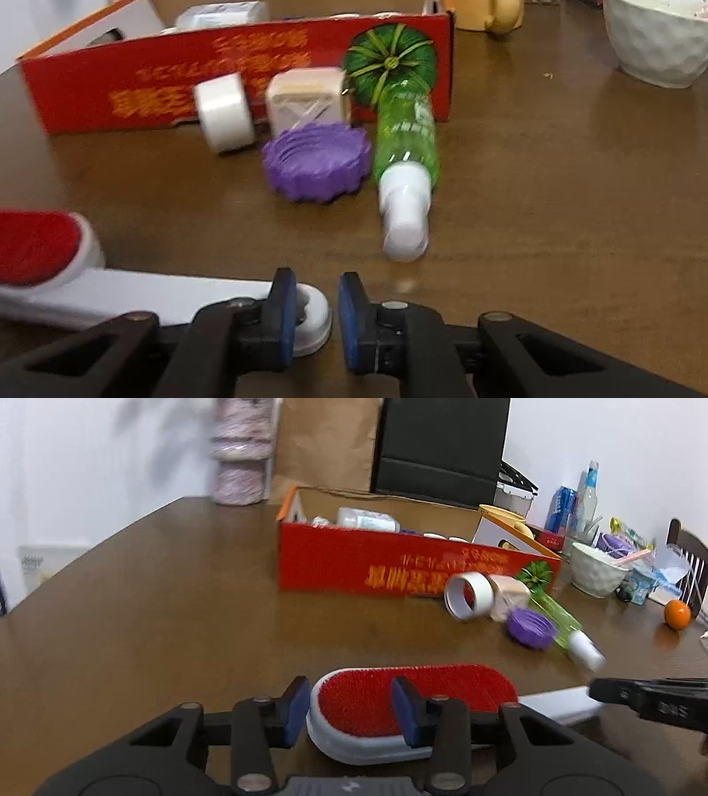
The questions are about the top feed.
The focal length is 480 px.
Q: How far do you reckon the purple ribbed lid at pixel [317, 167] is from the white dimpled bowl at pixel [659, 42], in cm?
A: I get 28.5 cm.
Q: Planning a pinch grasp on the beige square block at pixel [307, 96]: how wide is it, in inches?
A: Around 1.8 in across.
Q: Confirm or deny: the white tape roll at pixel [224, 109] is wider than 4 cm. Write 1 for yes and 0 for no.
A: 0
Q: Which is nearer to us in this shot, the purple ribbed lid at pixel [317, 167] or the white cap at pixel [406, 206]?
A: That would be the white cap.
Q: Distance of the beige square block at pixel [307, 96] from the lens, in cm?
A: It's roughly 26.5 cm from the lens.
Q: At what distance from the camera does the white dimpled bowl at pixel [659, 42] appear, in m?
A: Its depth is about 0.286 m.
